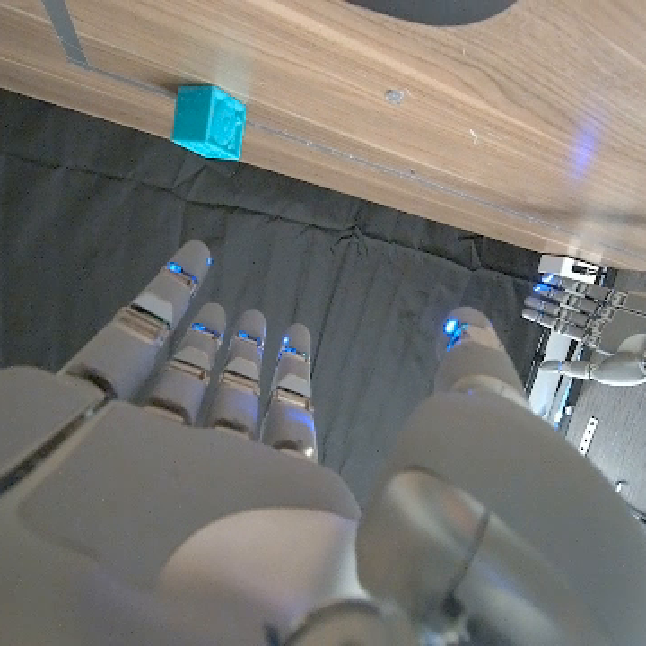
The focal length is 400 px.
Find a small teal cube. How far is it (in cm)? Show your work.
Pixel: (209, 110)
Edges: (174, 117), (243, 126)
Size in the image = sqrt((243 - 174)**2 + (126 - 117)**2) = 70 px
True size ~ 7.3 cm
Depth = focal length * true size / size in the image = 400 * 7.3 / 70 = 41.7 cm
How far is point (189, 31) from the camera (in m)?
0.30
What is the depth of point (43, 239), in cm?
77.3
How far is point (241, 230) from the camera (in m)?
0.88
